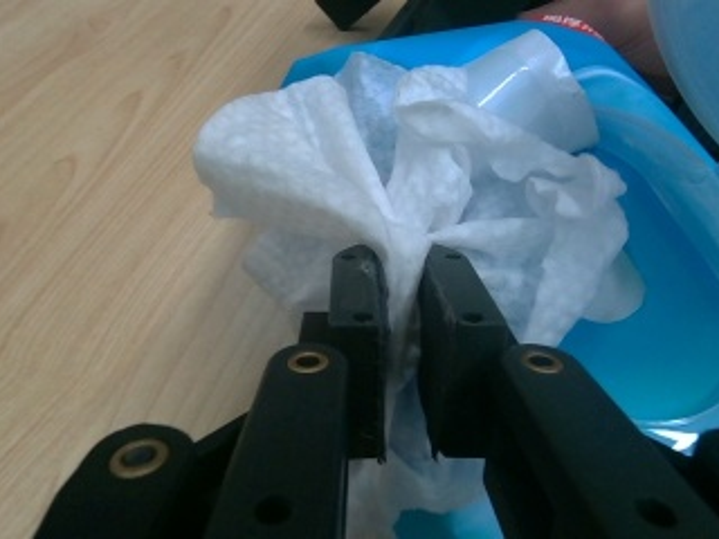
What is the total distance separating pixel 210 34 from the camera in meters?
0.27

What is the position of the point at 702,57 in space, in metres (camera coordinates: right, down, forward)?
(0.075, -0.047, 0.108)

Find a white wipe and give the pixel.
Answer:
[414,178]

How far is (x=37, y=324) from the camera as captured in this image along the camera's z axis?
7.09 inches

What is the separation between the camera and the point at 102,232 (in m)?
0.20

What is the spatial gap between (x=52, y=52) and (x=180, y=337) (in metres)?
0.20

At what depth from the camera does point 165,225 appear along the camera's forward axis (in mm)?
205

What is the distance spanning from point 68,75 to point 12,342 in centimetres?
15.2

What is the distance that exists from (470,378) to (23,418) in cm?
16.2

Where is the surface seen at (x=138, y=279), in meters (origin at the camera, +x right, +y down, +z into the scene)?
(-0.088, 0.004, 0.191)

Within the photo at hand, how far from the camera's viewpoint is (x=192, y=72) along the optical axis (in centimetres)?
25.5

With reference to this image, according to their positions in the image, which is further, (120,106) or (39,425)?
(120,106)

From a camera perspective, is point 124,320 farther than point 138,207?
No

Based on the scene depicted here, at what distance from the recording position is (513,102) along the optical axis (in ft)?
0.41

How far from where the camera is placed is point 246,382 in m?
0.17

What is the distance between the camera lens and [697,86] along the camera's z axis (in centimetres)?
11.5

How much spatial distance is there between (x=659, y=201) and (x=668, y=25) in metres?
0.04
